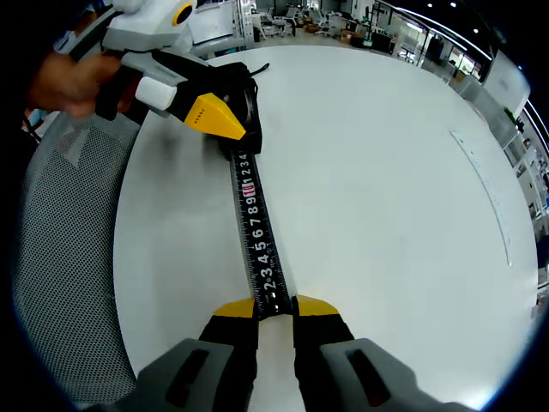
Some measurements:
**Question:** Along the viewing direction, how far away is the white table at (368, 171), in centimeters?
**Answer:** It's roughly 17.1 cm from the lens.

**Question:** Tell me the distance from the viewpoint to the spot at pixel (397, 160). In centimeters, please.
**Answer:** Close to 17.8 cm.

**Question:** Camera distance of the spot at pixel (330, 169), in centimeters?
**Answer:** Close to 17.2 cm.

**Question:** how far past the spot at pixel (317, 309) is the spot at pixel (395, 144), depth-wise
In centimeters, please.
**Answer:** Close to 10.1 cm.

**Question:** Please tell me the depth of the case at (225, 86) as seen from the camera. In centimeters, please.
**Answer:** It's 12.1 cm away.

